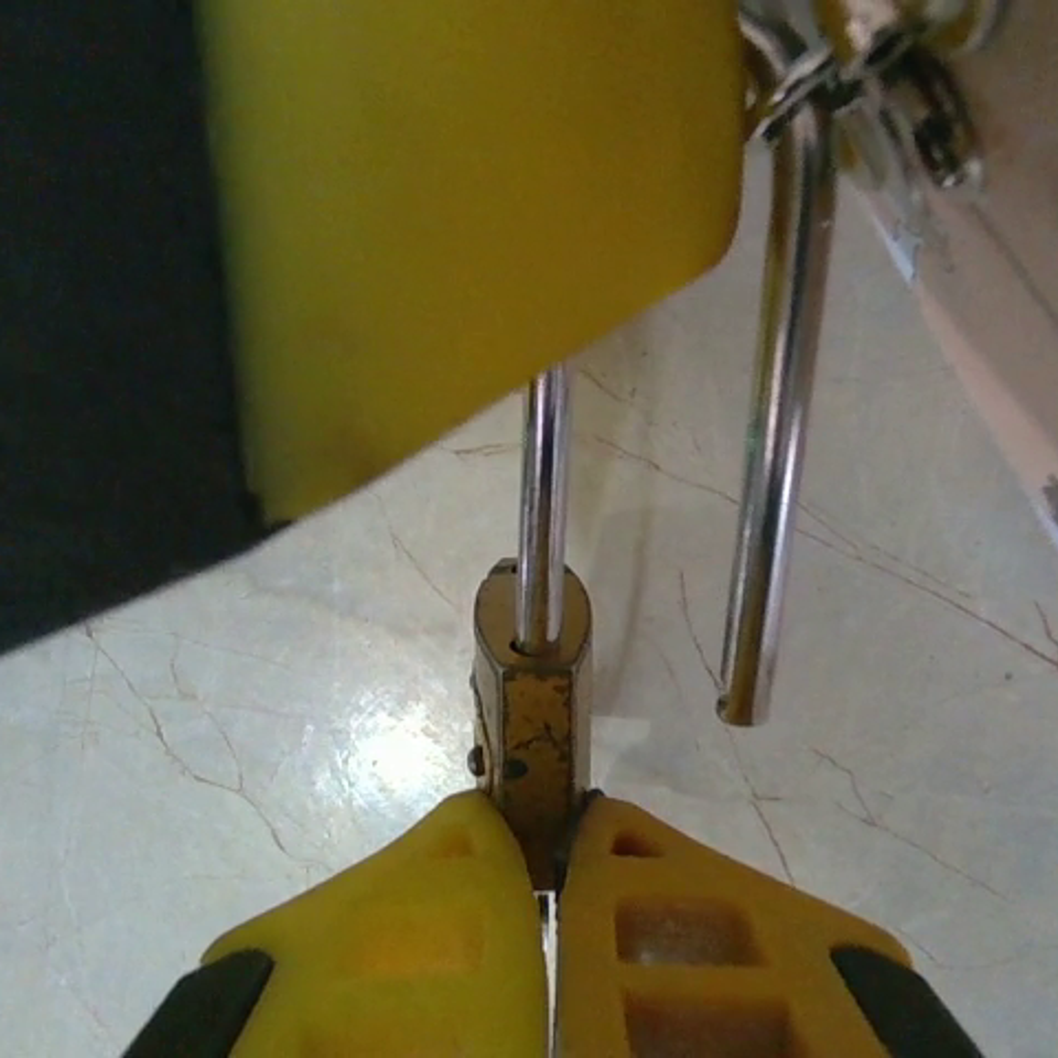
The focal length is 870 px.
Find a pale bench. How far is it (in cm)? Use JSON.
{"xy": [150, 794], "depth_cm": 14.7}
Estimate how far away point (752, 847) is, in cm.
11.3
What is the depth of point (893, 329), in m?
0.10
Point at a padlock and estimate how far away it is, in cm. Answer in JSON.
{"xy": [530, 717], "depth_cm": 8.9}
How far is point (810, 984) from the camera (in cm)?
5.9
